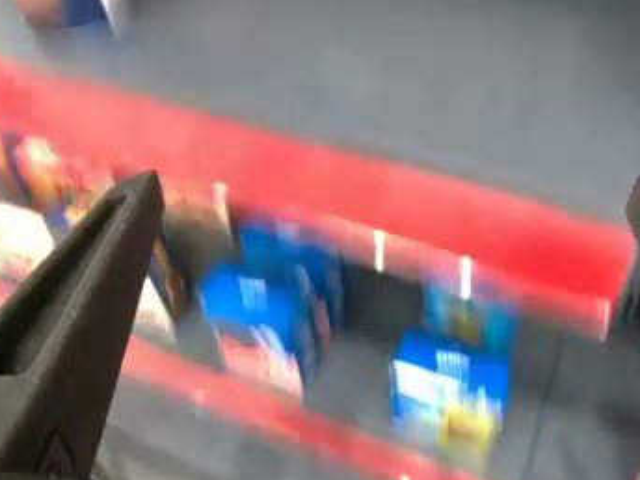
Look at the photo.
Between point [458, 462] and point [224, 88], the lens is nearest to point [224, 88].
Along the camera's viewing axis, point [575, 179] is 10.0 inches out.
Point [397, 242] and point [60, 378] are 8.9 inches apart.
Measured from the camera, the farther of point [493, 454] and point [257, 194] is point [493, 454].
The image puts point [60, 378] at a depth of 3.2 inches.
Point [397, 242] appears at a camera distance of 11.7 inches.
